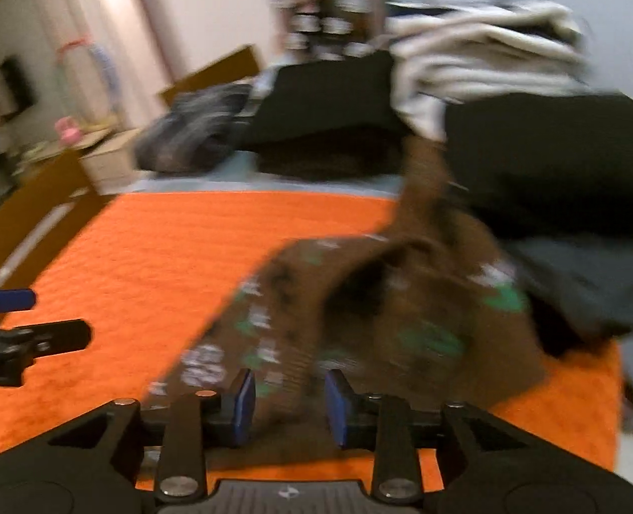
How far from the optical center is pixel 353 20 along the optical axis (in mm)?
756

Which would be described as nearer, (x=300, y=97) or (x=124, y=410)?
(x=124, y=410)

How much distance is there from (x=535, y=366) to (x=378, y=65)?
0.44 m

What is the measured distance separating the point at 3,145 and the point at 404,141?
4785 millimetres

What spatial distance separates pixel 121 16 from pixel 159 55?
1.641ft

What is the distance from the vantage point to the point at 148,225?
552 mm

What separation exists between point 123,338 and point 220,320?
147mm

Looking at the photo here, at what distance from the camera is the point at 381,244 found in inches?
9.31

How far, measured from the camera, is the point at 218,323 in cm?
33.0

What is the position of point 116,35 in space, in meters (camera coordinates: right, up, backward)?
(-1.404, 1.662, -2.091)

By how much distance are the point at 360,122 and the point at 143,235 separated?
361 mm

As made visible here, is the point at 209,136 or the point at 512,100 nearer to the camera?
the point at 512,100

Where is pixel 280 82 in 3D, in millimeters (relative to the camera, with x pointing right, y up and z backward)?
(-53, 273, -540)

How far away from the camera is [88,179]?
73.1cm

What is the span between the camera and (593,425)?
21.2cm

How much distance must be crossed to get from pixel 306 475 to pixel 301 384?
0.07 meters

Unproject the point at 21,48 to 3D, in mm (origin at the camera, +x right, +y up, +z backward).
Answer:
(-2766, 2123, -2334)

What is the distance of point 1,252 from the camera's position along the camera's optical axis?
0.56 m

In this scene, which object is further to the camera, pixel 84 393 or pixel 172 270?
pixel 172 270

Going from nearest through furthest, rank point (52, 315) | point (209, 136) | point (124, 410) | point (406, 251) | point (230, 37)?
point (124, 410), point (406, 251), point (52, 315), point (209, 136), point (230, 37)

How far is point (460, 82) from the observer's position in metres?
0.37

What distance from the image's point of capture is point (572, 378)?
0.25m

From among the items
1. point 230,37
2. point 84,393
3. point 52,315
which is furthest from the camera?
point 230,37
